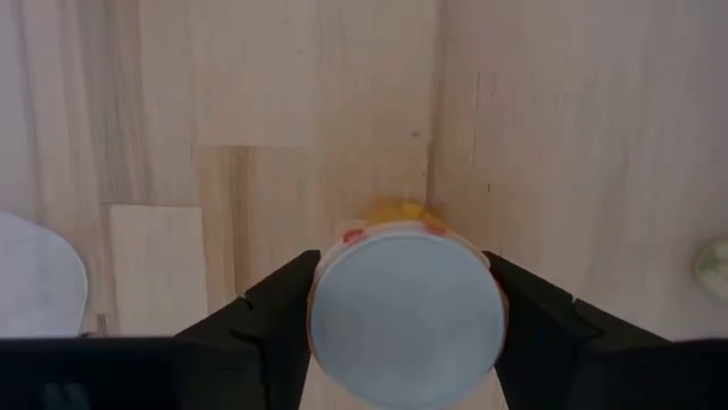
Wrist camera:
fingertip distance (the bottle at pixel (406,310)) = 28 mm.
